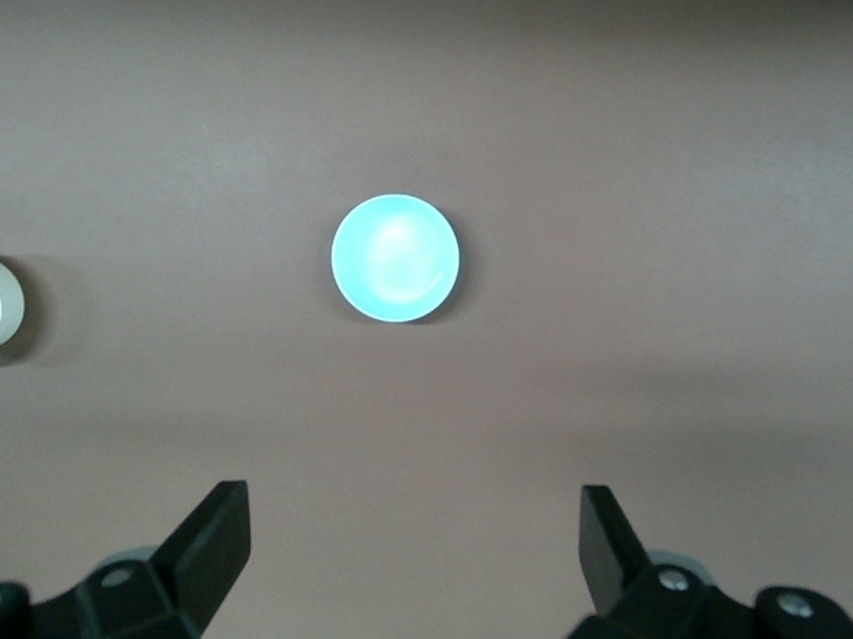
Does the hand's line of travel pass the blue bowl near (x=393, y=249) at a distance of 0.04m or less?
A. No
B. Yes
A
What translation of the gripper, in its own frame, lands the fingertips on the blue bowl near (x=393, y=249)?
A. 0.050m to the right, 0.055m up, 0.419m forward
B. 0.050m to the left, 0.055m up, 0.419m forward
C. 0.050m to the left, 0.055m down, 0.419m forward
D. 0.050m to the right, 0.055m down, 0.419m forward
B
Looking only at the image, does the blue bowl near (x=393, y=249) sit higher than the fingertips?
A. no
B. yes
B
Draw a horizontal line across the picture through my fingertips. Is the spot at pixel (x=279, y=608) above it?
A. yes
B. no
B
